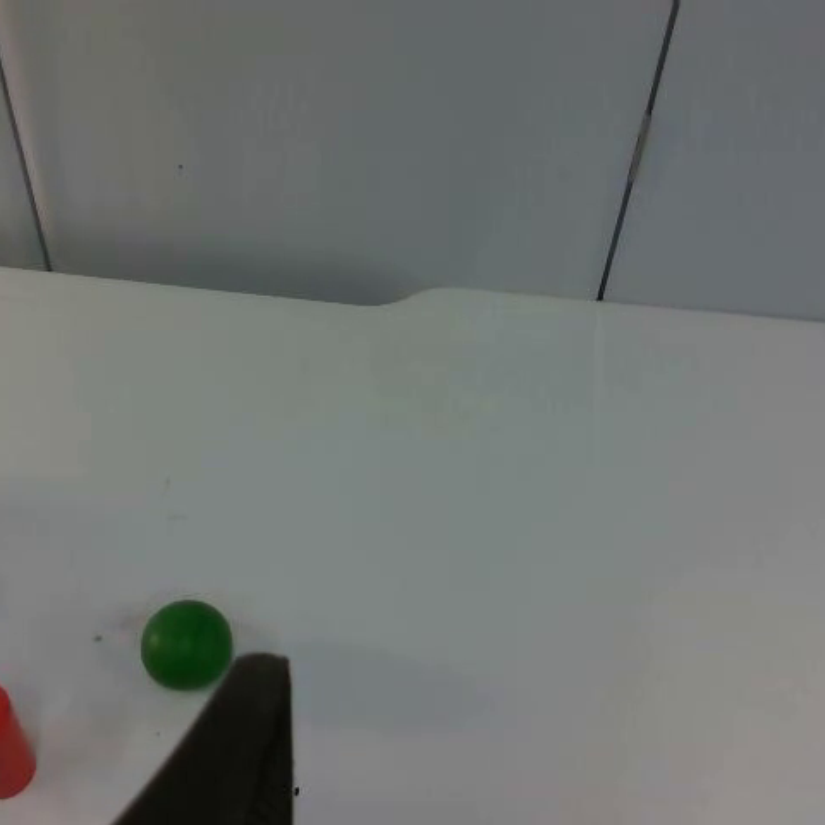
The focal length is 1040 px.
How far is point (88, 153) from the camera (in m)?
0.70
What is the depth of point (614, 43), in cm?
59.1
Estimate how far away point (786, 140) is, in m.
0.63
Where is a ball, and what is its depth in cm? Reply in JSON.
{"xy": [186, 647], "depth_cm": 50.4}
